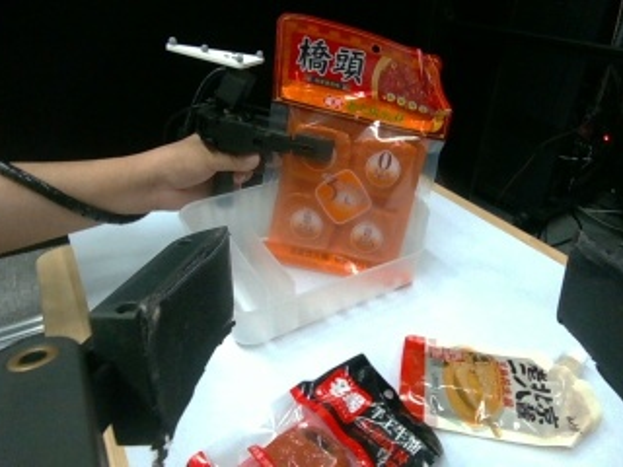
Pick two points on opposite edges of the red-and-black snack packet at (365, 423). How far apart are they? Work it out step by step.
Actual span ≈ 5.8 cm
Endpoints: (345, 442), (398, 393)
Span in pixels = √((398 - 345)² + (442 - 393)²) = 72 px
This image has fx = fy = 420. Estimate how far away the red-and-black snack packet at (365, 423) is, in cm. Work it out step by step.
Distance = focal length · actual span / span in pixels = 420 · 5.8 / 72 = 33.8 cm
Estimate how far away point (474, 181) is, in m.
1.680
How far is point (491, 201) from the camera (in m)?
1.725
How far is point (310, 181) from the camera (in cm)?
45.0
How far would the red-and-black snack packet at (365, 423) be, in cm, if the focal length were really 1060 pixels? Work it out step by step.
Distance = focal length · actual span / span in pixels = 1060 · 5.8 / 72 = 85.4 cm
